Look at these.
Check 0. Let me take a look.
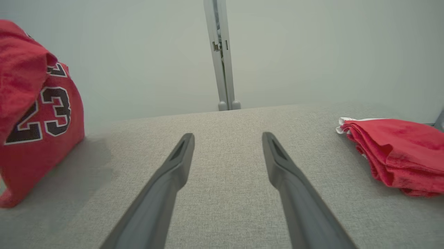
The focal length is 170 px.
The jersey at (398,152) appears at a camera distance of 0.196 m.
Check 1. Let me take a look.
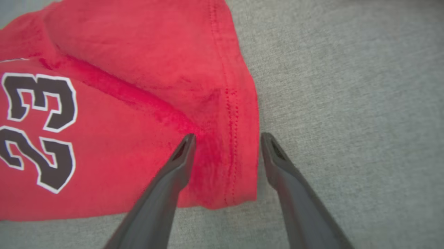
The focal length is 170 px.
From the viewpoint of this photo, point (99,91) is 0.124 m away.
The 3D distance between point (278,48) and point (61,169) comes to 0.188 m.
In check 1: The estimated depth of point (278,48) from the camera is 0.119 m.
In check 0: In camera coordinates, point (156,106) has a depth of 0.864 m.
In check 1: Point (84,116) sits 0.123 m from the camera.
